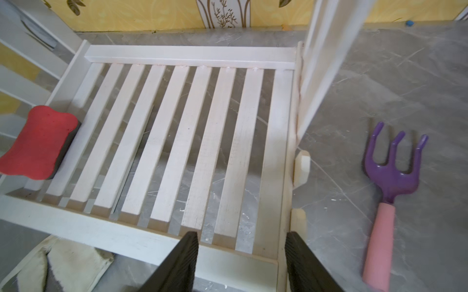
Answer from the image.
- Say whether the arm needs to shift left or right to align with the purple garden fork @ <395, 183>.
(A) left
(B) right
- B
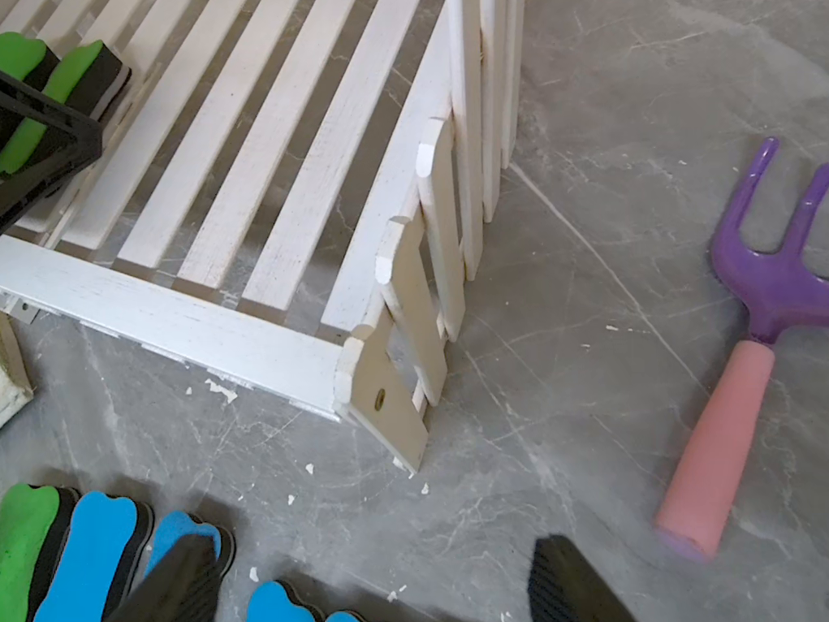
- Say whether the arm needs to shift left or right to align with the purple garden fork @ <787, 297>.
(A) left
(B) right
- B
